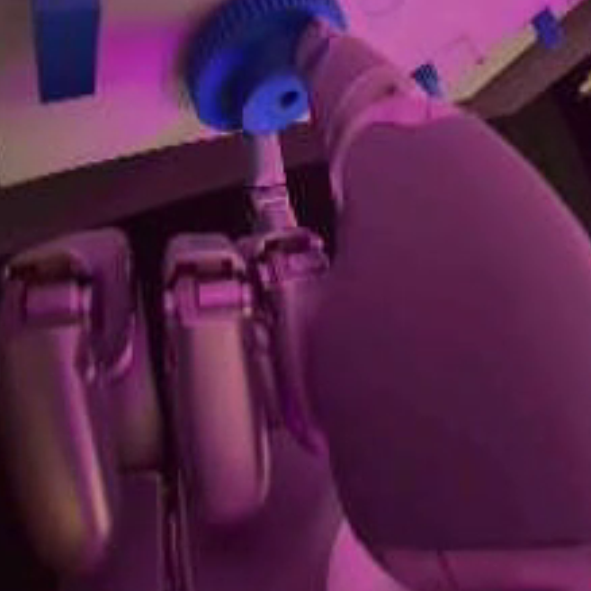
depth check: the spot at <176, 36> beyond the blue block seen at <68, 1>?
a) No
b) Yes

b

